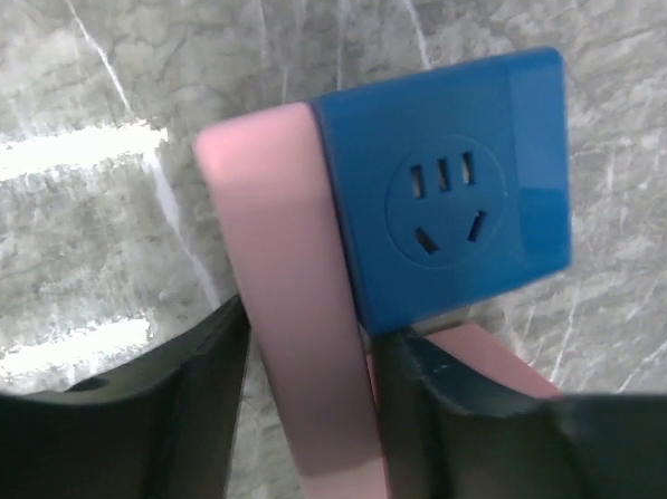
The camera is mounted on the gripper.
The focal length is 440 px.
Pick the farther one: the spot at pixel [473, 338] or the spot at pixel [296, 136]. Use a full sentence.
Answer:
Depth comparison of the spot at pixel [473, 338] and the spot at pixel [296, 136]: the farther is the spot at pixel [473, 338].
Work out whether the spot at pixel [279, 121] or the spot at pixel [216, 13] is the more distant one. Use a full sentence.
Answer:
Seen from the camera, of the spot at pixel [279, 121] and the spot at pixel [216, 13] the further one is the spot at pixel [216, 13].
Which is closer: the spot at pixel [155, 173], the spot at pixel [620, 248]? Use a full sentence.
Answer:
Of the spot at pixel [155, 173] and the spot at pixel [620, 248], the lower depth value goes to the spot at pixel [155, 173].
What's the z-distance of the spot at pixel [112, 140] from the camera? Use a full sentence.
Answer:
The picture puts the spot at pixel [112, 140] at a depth of 0.134 m.
